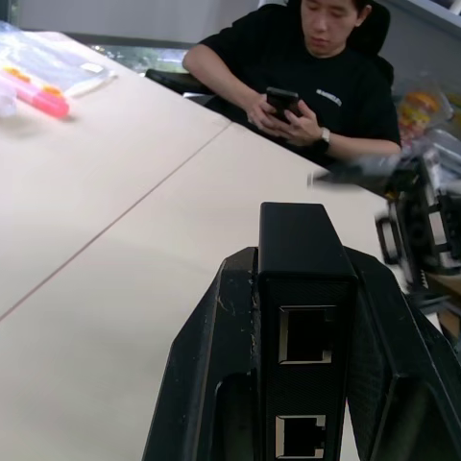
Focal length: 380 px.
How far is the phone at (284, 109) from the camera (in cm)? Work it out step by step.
Physical size ≈ 7.1 cm
Opposite edges: (282, 90), (286, 122)
Size in the image = √((286 − 282)² + (122 − 90)²) = 32 px
Depth = focal length × physical size / size in the image = 380 × 7.1 / 32 = 84.3 cm
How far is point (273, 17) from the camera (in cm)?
103.5
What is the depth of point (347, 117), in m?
1.054
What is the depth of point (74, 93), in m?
0.509
